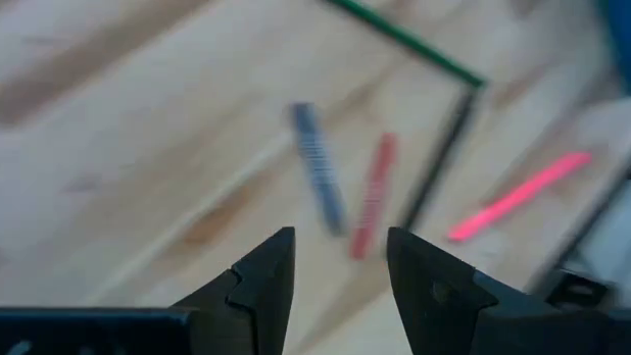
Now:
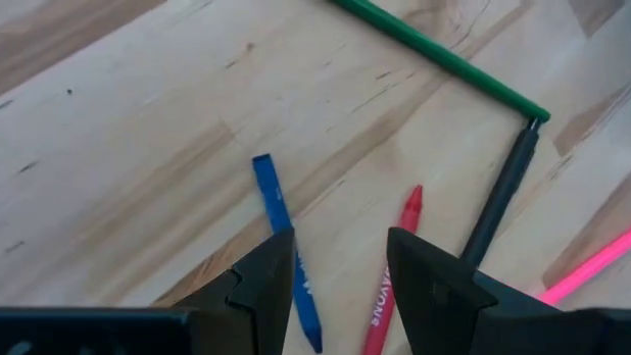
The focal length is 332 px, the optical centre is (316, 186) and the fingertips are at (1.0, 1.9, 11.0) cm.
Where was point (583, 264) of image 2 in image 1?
[510, 194]
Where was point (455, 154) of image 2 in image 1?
[417, 110]
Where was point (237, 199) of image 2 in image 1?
[272, 135]
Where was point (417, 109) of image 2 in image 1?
[389, 77]
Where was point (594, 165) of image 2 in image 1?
[524, 120]
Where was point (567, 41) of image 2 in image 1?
[505, 21]
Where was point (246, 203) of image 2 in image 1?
[278, 138]
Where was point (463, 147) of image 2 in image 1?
[423, 105]
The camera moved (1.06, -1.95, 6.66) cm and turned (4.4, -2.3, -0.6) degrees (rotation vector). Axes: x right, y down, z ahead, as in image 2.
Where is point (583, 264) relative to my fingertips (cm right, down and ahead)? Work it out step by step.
Same point in image 1: (510, 194)
Lens distortion: small
Without the rotation = (510, 194) rotated by (-4.4, 2.3, 0.6) degrees = (529, 222)
Parallax in x = 529 − 583 = -54 px
Pixels from centre = 529 − 316 = 213 px
Depth = (focal length × move right − pixels from centre × move ahead) / parallax = (332 × 1.06 − 213 × 6.66) / (-54) = (351.92 − 1418.58) / (-54) = -1066.66 / (-54) = 19.8 cm
Right of the camera ≈ 16.2 cm
Down from the camera ≈ 4.7 cm
Offset = (right, down, depth) − fingertips = (16.2, 4.7, 19.8) − (1.0, 1.9, 11.0) = (15.2, 2.8, 8.8) cm
Between the fingers? no
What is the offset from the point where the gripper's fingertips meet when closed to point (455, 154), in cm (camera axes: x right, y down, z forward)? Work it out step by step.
Same point in image 1: (417, 110)
Lens distortion: small
Without the rotation = (417, 110) rotated by (-4.4, 2.3, 0.6) degrees = (431, 137)
Parallax in x = 431 − 455 = -24 px
Pixels from centre = 431 − 316 = 115 px
Depth = (focal length × move right − pixels from centre × move ahead) / parallax = (332 × 1.06 − 115 × 6.66) / (-24) = (351.92 − 765.9) / (-24) = -413.98 / (-24) = 17.2 cm
Right of the camera = (x − centre x) × depth / focal length = (455 − 316) × 17.2 / 332 = 7.2 cm
Down from the camera = (y − centre y) × depth / focal length = (154 − 186) × 17.2 / 332 = -1.7 cm
Offset = (right, down, depth) − fingertips = (7.2, -1.7, 17.2) − (1.0, 1.9, 11.0) = (6.2, -3.6, 6.2) cm
Between the fingers? no
